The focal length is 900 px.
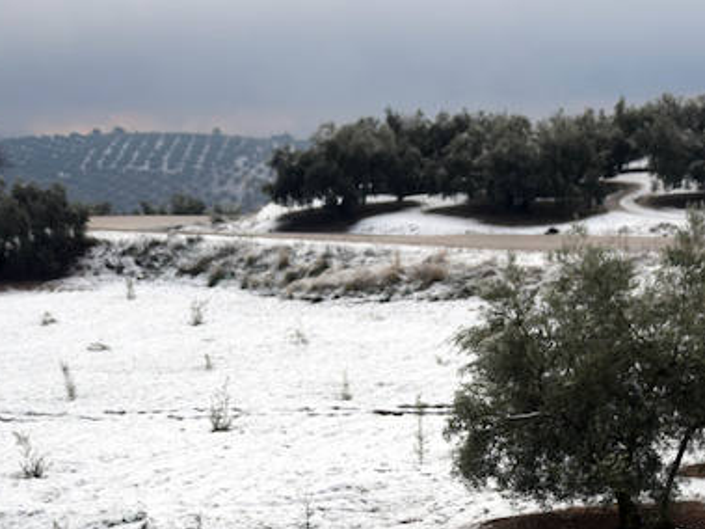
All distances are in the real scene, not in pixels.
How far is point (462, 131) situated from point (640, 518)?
33647 mm

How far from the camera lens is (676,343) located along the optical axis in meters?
7.59

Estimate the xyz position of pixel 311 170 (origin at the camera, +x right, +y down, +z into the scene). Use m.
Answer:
(-1.61, -3.75, 37.08)

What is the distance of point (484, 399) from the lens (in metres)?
8.55

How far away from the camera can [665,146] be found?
34847 millimetres

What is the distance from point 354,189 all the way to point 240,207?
16186mm

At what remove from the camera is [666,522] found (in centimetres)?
775

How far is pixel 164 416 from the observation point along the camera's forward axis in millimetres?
14921

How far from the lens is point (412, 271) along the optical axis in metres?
23.5

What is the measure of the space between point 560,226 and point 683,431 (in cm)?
2367

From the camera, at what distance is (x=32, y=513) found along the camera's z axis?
32.3 ft

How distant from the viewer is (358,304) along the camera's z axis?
23099mm

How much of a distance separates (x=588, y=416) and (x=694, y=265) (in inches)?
76.6

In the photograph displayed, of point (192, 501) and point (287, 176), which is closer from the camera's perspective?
point (192, 501)

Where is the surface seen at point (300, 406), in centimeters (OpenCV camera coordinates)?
(-85, 237, 1486)

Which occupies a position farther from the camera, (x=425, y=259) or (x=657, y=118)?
(x=657, y=118)

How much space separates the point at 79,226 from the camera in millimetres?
32786

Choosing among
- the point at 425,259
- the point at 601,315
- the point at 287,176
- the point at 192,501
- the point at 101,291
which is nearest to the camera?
the point at 601,315

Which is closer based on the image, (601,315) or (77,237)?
(601,315)

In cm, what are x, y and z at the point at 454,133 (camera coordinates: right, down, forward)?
(465, -583, 4079)

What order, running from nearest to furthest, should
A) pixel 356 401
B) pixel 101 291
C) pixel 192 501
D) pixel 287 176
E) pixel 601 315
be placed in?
pixel 601 315 < pixel 192 501 < pixel 356 401 < pixel 101 291 < pixel 287 176

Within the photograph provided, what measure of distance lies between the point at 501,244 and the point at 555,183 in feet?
26.9

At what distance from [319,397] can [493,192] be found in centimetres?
2052
